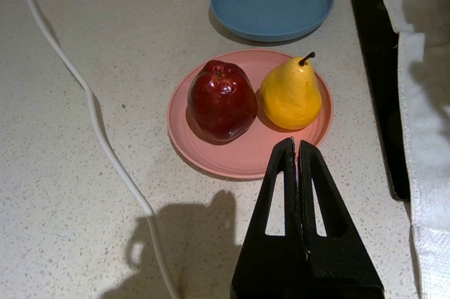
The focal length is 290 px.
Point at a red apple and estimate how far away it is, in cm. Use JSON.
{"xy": [222, 101], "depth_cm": 28.0}
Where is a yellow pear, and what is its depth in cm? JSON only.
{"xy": [290, 94], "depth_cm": 31.2}
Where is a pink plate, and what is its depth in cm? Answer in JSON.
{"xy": [246, 155], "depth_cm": 33.2}
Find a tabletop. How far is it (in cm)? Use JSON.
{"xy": [61, 185], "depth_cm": 32.4}
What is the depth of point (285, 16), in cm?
45.0
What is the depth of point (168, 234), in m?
0.292
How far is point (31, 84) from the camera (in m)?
0.406
